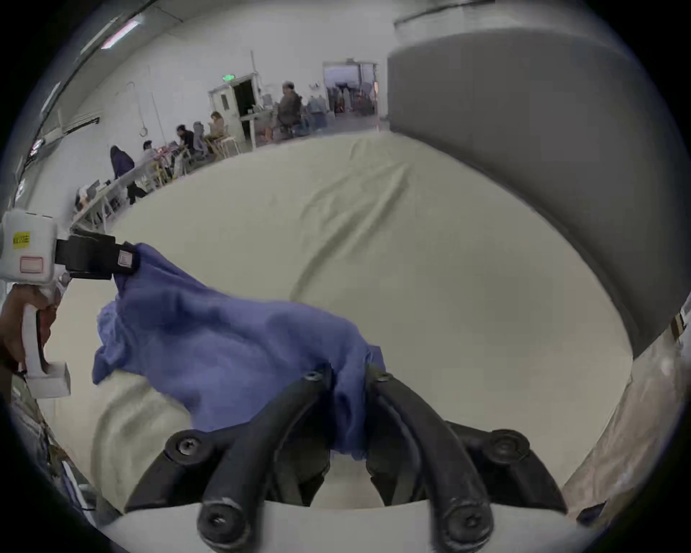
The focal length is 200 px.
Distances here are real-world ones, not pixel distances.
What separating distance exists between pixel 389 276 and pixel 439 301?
69mm

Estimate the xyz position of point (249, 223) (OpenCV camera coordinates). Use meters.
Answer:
(-0.192, -0.107, 0.371)

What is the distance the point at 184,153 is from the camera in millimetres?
2876

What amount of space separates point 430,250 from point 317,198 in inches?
10.21

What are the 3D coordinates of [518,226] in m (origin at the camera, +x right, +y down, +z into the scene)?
(0.353, -0.101, 0.312)

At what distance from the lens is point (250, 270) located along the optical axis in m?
0.277

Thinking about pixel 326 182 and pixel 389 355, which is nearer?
pixel 389 355

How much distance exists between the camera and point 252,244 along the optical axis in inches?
12.66

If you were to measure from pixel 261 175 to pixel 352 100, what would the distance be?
6.962 metres

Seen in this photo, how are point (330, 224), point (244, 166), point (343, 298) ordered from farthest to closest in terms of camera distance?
point (244, 166)
point (330, 224)
point (343, 298)

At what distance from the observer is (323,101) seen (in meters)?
4.495

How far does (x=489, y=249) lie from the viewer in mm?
274

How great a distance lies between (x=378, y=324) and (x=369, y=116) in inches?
298.27

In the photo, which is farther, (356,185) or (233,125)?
(233,125)

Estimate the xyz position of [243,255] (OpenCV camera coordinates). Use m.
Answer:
(-0.165, -0.035, 0.303)

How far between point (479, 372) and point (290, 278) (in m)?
0.247

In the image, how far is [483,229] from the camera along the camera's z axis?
0.310m

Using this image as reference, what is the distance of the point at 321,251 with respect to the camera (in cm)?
29.3

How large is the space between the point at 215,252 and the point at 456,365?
1.293ft

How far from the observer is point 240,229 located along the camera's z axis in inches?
14.17

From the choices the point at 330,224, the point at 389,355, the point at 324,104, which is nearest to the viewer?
the point at 389,355

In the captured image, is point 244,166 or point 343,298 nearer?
point 343,298

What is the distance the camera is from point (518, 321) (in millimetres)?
188
